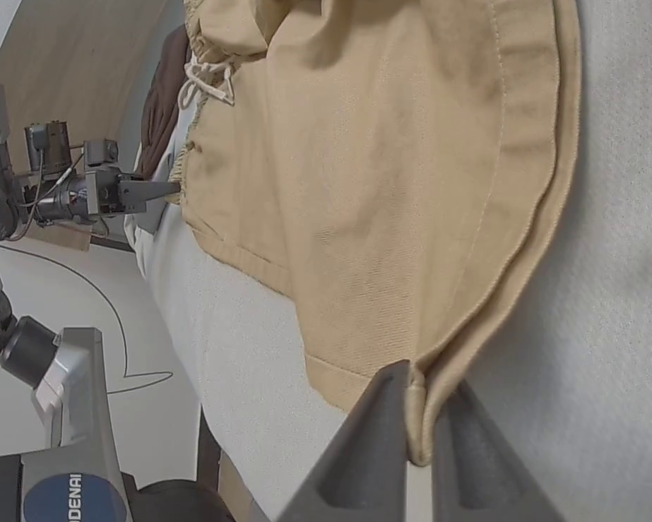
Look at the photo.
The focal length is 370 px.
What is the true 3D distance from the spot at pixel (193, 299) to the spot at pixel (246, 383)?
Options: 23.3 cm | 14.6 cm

14.6 cm

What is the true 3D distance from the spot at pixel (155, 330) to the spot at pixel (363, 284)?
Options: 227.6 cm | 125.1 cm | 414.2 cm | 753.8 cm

125.1 cm

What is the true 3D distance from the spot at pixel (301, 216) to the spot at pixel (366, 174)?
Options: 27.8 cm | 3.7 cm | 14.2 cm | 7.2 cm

3.7 cm

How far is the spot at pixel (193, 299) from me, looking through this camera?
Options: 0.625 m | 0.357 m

0.357 m

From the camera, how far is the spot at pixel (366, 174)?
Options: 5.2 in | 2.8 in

5.2 in

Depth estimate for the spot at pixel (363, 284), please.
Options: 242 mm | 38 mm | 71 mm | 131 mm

131 mm

